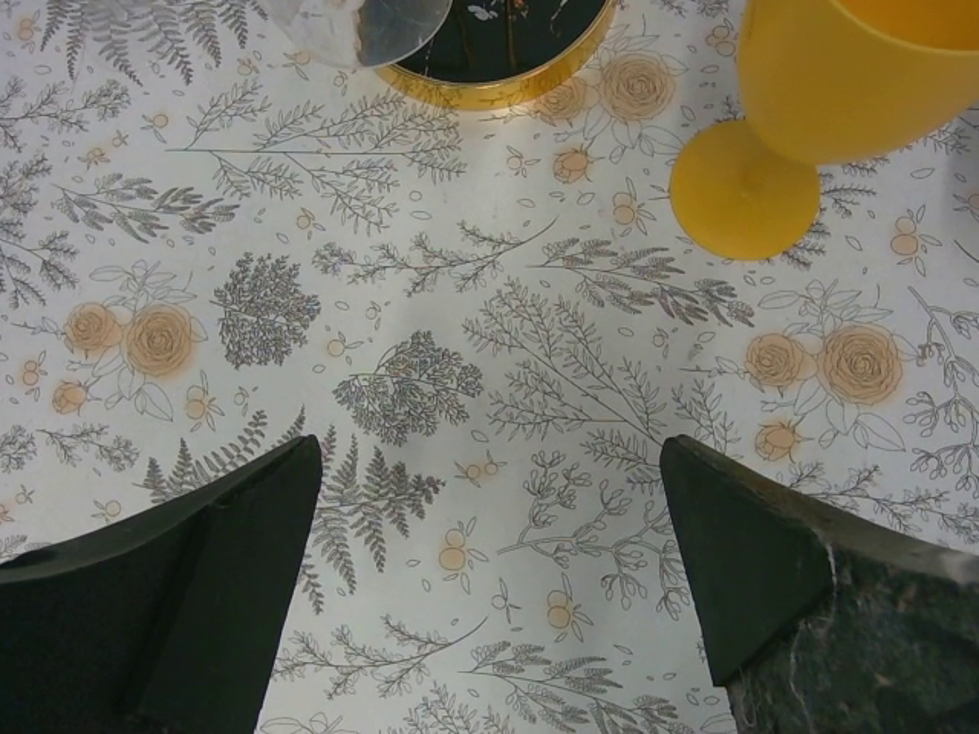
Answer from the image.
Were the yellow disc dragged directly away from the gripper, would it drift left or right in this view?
Right
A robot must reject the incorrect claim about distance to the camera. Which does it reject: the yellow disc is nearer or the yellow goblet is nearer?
The yellow disc is nearer
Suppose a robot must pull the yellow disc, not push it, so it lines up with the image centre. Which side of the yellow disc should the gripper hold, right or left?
Left
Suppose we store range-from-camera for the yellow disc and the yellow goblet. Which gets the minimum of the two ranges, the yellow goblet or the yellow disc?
The yellow goblet
